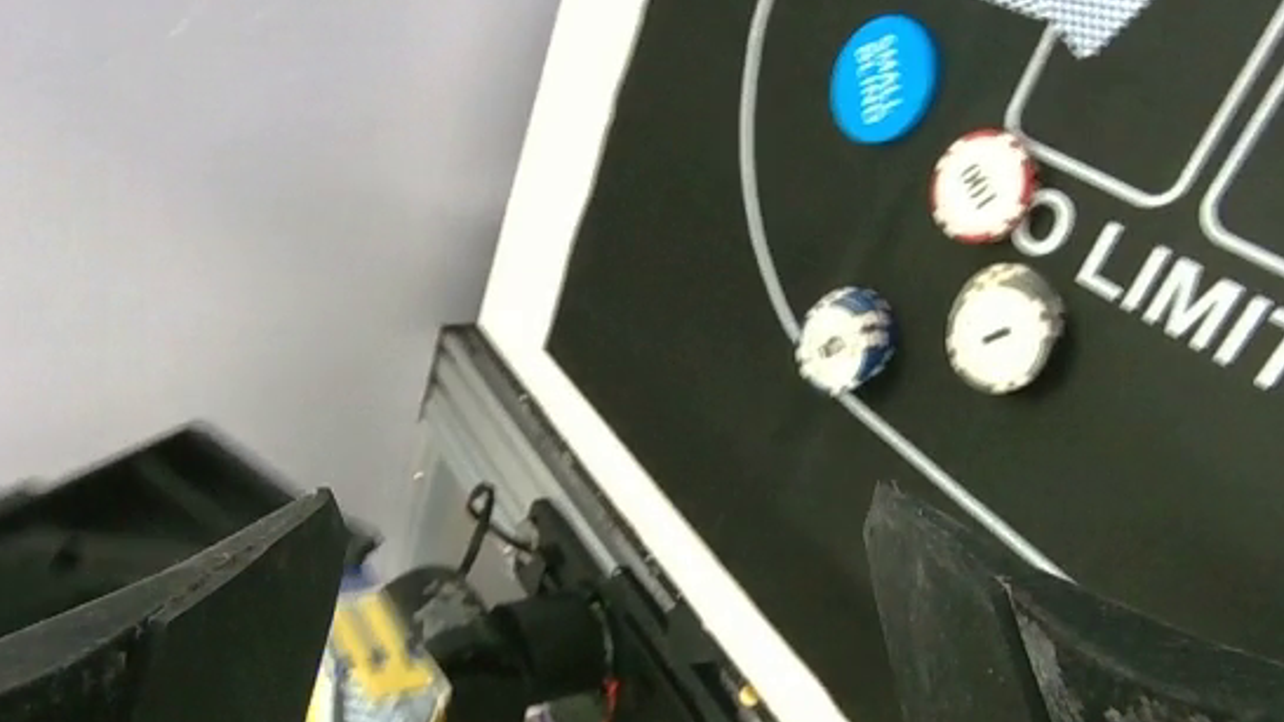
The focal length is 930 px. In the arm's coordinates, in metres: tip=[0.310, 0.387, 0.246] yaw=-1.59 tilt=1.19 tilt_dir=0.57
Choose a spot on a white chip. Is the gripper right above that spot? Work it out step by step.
White chip: at (981, 175)
Going straight down, the gripper lands at: (1225, 453)
Error right in the image ≈ -0.074 m
Error up in the image ≈ 0.100 m
Image right, in the arm's axes = (cos(yaw), sin(yaw)) = (cos(-1.59), sin(-1.59)) = (-0.019, -1.000)
Image up, in the arm's axes = (-sin(yaw), cos(yaw)) = (1.000, -0.019)
Move = error right · image right + error up · image up = -0.074 · (-0.019, -1.000) + 0.100 · (1.000, -0.019) = (0.101, 0.072) m
Goal = tip + move = (0.310, 0.387) + (0.101, 0.072) = (0.411, 0.459) m
Length of the move = √(0.101² + 0.072²) = 0.124 m
Lined up (within 0.02 m)? 0.124 ≥ 0.02, so no
